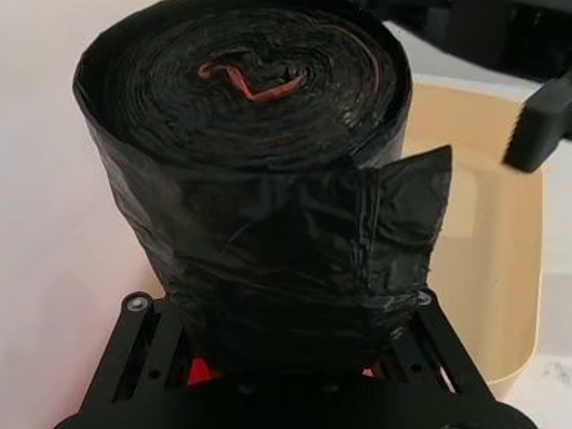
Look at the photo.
**Question:** For the spot at pixel (86, 339) and the garbage bag roll located at (259, 203), whose distance to the camera is larger?
**Answer:** The spot at pixel (86, 339)

**Question:** How much farther from the viewer is the spot at pixel (543, 335) than the spot at pixel (123, 247)?
**Answer:** 8.1 cm

**Question:** Is the separation between the spot at pixel (18, 187) and the camera under 60 cm? Return a boolean.
**Answer:** True

**Question:** Say whether the spot at pixel (364, 52) is located less than 20 cm from the camera that shot this. Return a boolean.
**Answer:** True

**Question:** What's the depth of the spot at pixel (309, 58) in this frame?
**Answer:** 9.6 cm

**Question:** depth of the spot at pixel (71, 119)
**Answer:** 32.3 cm

**Question:** Find the distance between the garbage bag roll located at (259, 203) and the spot at pixel (18, 187).
**Answer:** 24.6 cm

